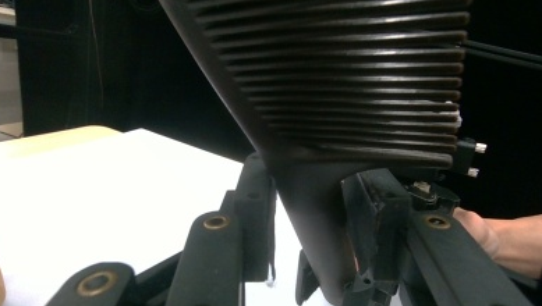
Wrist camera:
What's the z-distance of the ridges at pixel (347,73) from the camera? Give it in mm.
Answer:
57 mm
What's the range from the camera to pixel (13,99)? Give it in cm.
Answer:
139.8 cm
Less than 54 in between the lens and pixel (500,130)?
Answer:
yep
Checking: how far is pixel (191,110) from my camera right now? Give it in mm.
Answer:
1279 mm
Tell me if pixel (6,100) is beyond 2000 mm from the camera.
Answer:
nope
